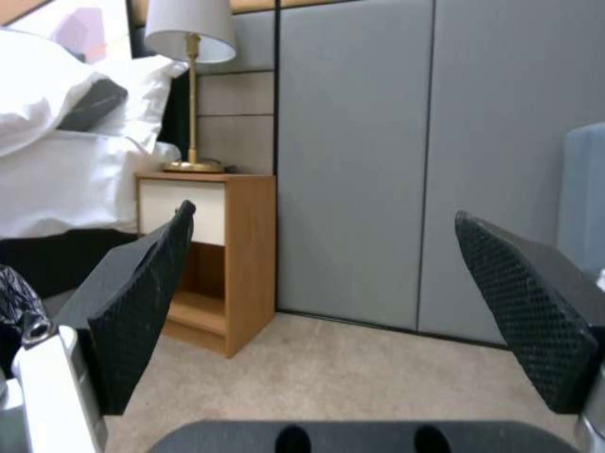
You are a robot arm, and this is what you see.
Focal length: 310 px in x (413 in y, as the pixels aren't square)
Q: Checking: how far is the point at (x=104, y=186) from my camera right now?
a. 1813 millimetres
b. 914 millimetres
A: b
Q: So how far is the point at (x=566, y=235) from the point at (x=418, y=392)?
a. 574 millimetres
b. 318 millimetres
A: a
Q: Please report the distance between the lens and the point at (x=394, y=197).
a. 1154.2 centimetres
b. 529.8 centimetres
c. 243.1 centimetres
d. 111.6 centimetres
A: d
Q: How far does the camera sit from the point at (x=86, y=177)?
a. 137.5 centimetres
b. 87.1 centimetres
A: b
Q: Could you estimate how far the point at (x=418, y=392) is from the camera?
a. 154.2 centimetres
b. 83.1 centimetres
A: b
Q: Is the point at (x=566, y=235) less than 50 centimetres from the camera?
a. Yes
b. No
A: b
